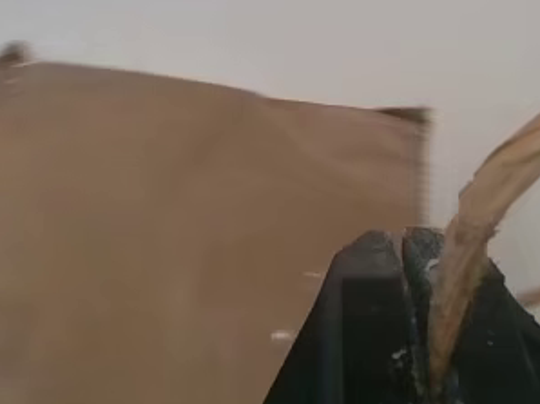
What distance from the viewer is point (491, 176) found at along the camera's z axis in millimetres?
70

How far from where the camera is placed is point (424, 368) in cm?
6.4

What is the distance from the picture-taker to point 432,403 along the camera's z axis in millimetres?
62

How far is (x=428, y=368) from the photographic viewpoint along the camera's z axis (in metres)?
0.06

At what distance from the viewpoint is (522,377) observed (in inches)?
2.45

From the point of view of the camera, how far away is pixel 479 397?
0.198ft

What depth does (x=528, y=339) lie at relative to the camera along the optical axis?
6.6 centimetres

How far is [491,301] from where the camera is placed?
0.227 feet

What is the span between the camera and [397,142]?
260 millimetres
